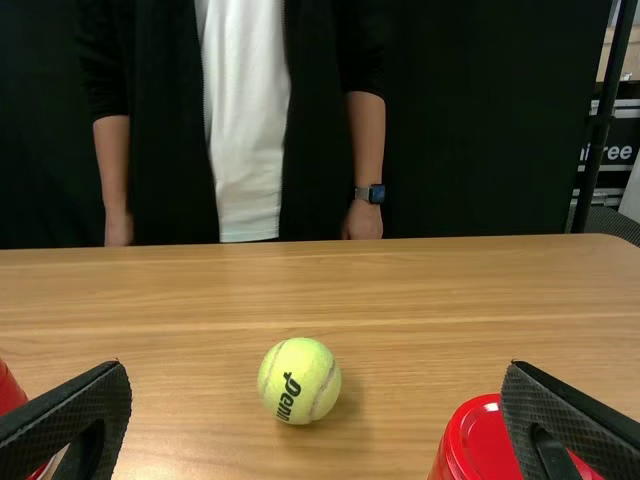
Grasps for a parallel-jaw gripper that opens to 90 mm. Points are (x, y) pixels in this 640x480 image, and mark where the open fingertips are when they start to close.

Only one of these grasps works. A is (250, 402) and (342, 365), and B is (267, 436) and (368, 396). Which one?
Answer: A

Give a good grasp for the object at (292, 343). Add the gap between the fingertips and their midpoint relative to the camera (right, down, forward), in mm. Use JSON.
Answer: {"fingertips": [[250, 384], [350, 383]], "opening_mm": 78, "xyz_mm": [-10, 110, 300]}

